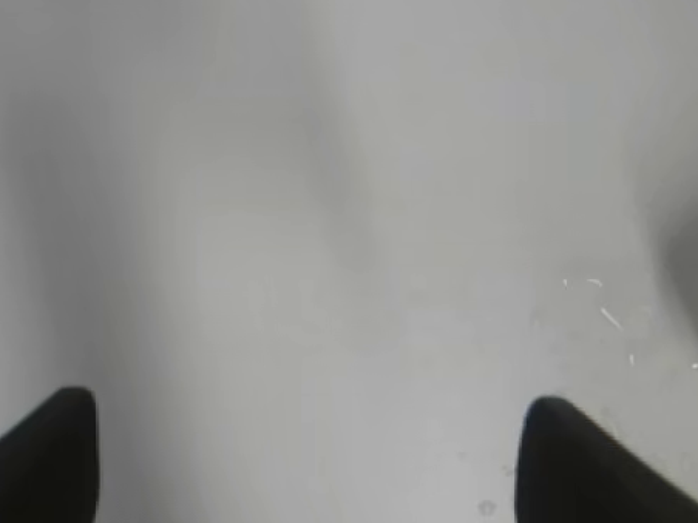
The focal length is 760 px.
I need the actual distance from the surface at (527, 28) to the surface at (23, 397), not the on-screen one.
0.277 m
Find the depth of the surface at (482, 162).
0.342 m
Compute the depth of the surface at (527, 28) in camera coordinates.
0.341 m
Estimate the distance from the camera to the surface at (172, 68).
0.333 m
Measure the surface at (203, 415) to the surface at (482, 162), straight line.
0.168 m
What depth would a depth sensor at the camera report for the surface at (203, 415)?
0.338 m
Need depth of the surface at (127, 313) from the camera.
0.335 m
